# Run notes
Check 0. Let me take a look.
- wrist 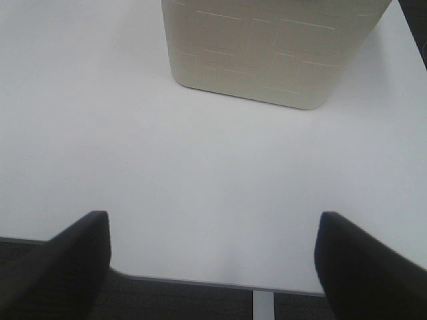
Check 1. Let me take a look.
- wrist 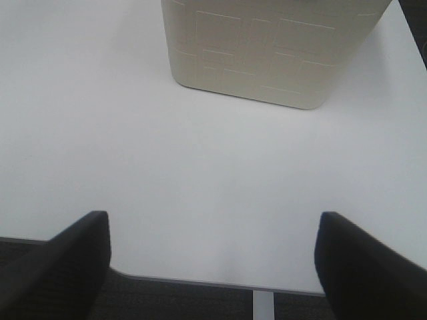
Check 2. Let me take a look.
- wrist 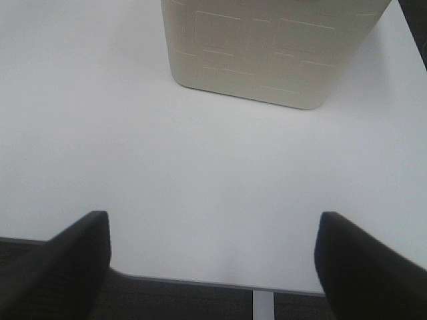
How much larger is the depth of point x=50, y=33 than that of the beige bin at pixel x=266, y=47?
How much farther point x=50, y=33 is than the beige bin at pixel x=266, y=47 from the camera: 131 mm.
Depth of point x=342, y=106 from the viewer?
The estimated depth of point x=342, y=106 from the camera is 398 mm.
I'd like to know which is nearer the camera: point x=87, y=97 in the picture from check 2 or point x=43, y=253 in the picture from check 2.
Of the two, point x=87, y=97 in the picture from check 2 and point x=43, y=253 in the picture from check 2, the one nearest the camera is point x=43, y=253 in the picture from check 2.
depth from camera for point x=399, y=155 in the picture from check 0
The camera sees point x=399, y=155 in the picture from check 0 at a depth of 360 mm.
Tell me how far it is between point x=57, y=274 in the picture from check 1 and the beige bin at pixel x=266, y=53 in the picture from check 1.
Measured point to point, point x=57, y=274 in the picture from check 1 and the beige bin at pixel x=266, y=53 in the picture from check 1 are 278 mm apart.
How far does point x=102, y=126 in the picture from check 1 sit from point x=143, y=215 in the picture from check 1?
Straight-line distance, point x=143, y=215 in the picture from check 1 to point x=102, y=126 in the picture from check 1: 113 mm.
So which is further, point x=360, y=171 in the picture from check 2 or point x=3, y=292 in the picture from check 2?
Of point x=360, y=171 in the picture from check 2 and point x=3, y=292 in the picture from check 2, the more distant from the viewpoint is point x=360, y=171 in the picture from check 2.
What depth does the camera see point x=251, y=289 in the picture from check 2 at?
The estimated depth of point x=251, y=289 in the picture from check 2 from the camera is 281 mm.
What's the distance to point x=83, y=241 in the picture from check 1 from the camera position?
The depth of point x=83, y=241 in the picture from check 1 is 96 mm.
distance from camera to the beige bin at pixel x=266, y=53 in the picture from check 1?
The beige bin at pixel x=266, y=53 in the picture from check 1 appears at a camera distance of 316 mm.
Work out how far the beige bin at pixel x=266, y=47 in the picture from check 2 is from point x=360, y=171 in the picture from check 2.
The distance separating the beige bin at pixel x=266, y=47 in the picture from check 2 and point x=360, y=171 in the picture from check 2 is roughly 159 mm.
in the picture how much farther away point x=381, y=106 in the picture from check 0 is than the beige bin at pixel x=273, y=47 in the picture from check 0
Along the optical axis, point x=381, y=106 in the picture from check 0 lies beyond the beige bin at pixel x=273, y=47 in the picture from check 0 by 95 mm.
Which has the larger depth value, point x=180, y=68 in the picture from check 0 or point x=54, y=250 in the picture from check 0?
As for point x=180, y=68 in the picture from check 0 and point x=54, y=250 in the picture from check 0, the farther away is point x=180, y=68 in the picture from check 0.
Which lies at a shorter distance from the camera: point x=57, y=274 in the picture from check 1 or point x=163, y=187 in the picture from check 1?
Of point x=57, y=274 in the picture from check 1 and point x=163, y=187 in the picture from check 1, the one in front from the camera's view is point x=57, y=274 in the picture from check 1.
